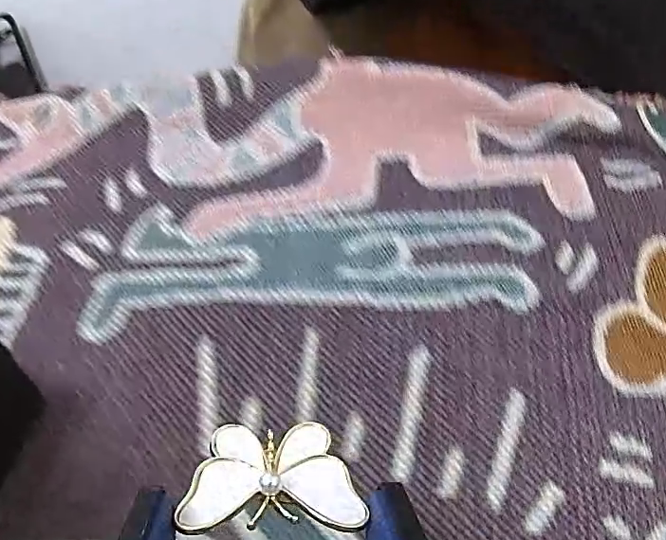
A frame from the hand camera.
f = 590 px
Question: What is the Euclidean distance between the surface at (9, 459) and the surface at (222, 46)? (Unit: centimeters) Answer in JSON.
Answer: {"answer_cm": 163.6}

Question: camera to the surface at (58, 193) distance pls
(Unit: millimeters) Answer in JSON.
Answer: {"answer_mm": 355}

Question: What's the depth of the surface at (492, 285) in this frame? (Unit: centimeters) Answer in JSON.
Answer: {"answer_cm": 27.7}

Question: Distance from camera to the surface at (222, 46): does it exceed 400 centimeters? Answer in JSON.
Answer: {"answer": false}

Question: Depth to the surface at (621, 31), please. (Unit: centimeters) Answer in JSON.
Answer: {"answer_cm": 47.2}

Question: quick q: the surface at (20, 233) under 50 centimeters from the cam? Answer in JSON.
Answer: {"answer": true}

